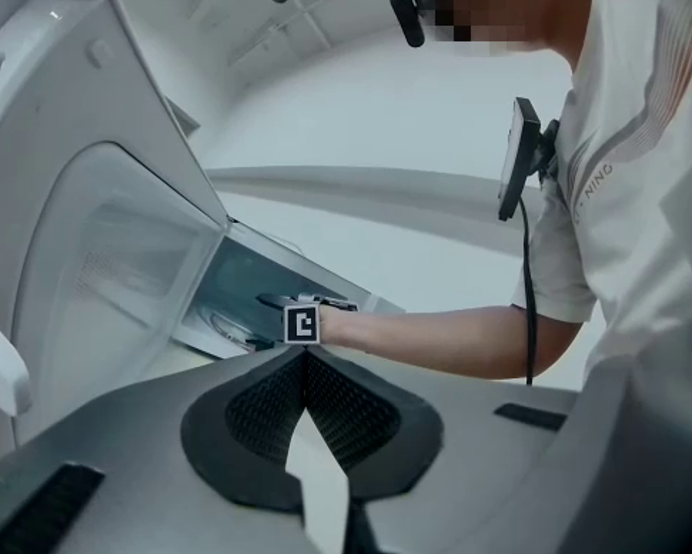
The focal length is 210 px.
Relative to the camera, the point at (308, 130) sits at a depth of 107.1 centimeters.
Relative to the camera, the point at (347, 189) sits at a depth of 101.6 centimeters.
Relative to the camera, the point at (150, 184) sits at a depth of 6.6 centimeters.
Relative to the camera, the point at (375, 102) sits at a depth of 90.3 centimeters.
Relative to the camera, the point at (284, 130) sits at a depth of 120.0 centimeters.
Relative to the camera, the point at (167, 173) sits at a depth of 7.3 centimeters.
